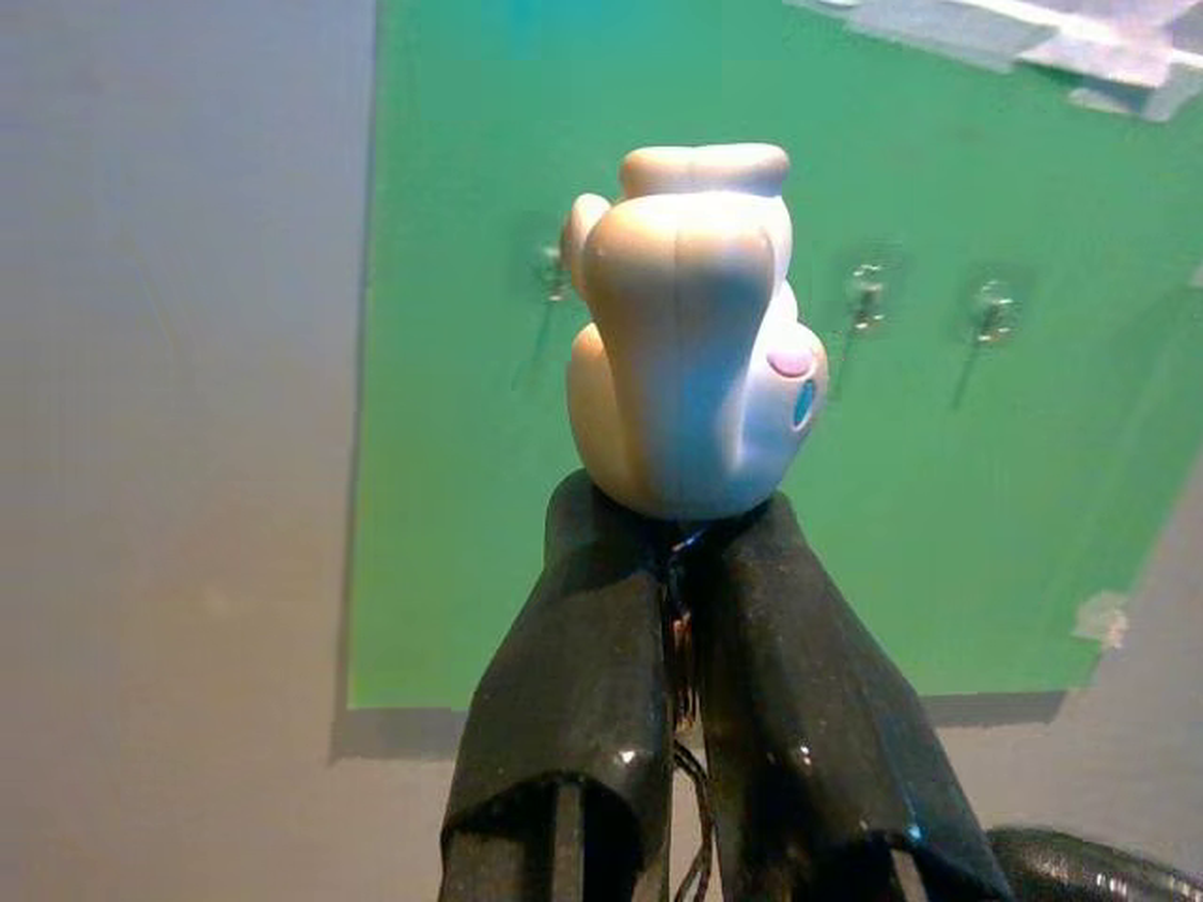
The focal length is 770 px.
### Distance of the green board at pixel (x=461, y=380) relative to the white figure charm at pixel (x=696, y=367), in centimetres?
about 34.2 centimetres

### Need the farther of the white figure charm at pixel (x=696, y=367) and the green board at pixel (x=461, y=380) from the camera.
the green board

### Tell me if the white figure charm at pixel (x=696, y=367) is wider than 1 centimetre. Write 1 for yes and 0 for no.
1

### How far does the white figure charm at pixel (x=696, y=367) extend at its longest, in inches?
about 1.4 inches

